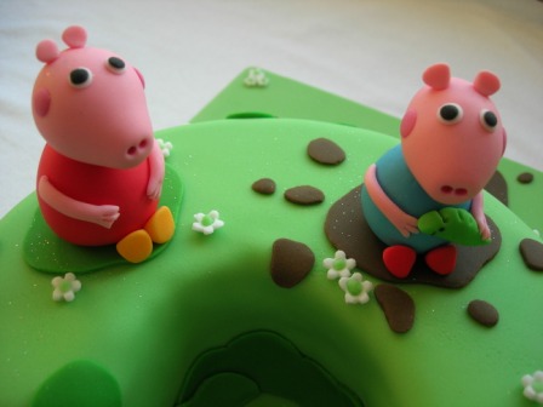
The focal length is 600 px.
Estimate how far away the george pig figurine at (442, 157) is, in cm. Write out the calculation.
Edges: (442, 62), (405, 278)
Actual size ≈ 7.4 cm
Apparent size = √((442 - 405)² + (278 - 62)²) = 219 px
Depth = focal length × actual size / apparent size = 600 × 7.4 / 219 = 20.3 cm
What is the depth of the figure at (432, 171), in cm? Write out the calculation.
Edges: (440, 63), (404, 278)
Actual size ≈ 7.4 cm
Apparent size = √((440 - 404)² + (278 - 63)²) = 218 px
Depth = focal length × actual size / apparent size = 600 × 7.4 / 218 = 20.4 cm
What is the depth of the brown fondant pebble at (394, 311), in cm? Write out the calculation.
Edges: (380, 283), (404, 333)
Actual size ≈ 2.0 cm
Apparent size = √((404 - 380)² + (333 - 283)²) = 55 px
Depth = focal length × actual size / apparent size = 600 × 2.0 / 55 = 21.8 cm
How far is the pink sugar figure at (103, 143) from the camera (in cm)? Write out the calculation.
Edges: (83, 28), (121, 256)
Actual size ≈ 7.7 cm
Apparent size = √((121 - 83)² + (256 - 28)²) = 231 px
Depth = focal length × actual size / apparent size = 600 × 7.7 / 231 = 20.0 cm
